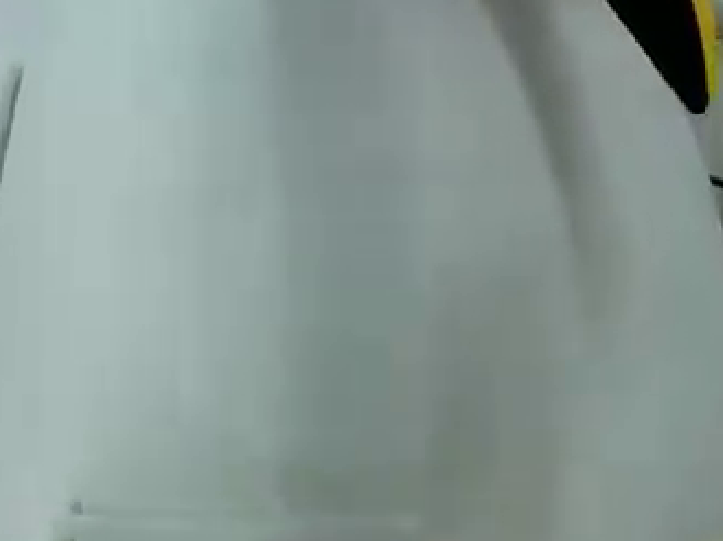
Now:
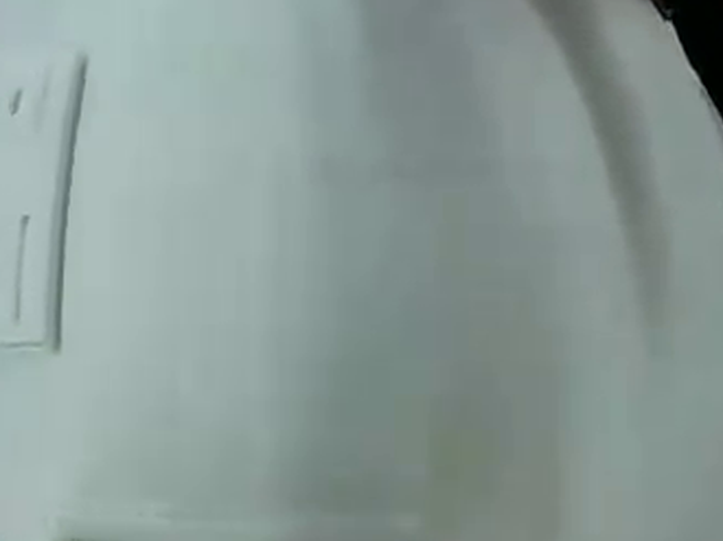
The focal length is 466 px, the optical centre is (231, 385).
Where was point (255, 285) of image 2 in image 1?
[158, 281]
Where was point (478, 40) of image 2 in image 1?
[414, 30]
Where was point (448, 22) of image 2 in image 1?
[382, 14]
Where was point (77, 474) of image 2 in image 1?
out of view
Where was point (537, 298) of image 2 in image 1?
[463, 290]
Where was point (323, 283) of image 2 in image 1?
[226, 278]
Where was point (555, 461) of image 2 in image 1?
[484, 460]
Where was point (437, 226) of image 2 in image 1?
[350, 218]
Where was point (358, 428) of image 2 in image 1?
[260, 421]
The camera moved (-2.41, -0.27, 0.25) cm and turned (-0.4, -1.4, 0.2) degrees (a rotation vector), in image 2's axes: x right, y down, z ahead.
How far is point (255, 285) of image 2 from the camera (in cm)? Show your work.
Match in image 1: (158, 281)
Lens distortion: small
Without the rotation = (158, 281) rotated by (0.4, 1.4, -0.2) degrees = (169, 278)
Parallax in x = 169 - 255 = -86 px
Pixels from centre = 169 - 231 = -62 px
Depth = (focal length × move right - pixels from centre × move ahead) / parallax = (466 × (-2.41) - (-62) × 0.25) / (-86) = (-1123.06 - (-15.5)) / (-86) = -1107.56 / (-86) = 12.9 cm
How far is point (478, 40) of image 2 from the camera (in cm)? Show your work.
Match in image 1: (414, 30)
Lens distortion: too large to triangulate
Depth ≈ 12.6 cm
